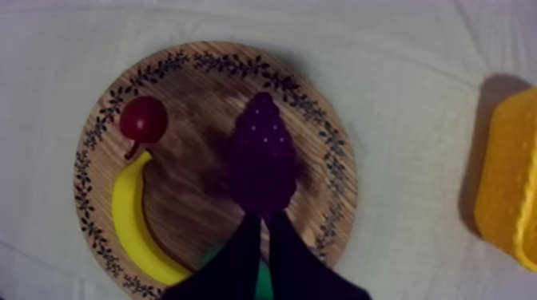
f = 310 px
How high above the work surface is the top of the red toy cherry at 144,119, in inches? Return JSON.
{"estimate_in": 1.6}

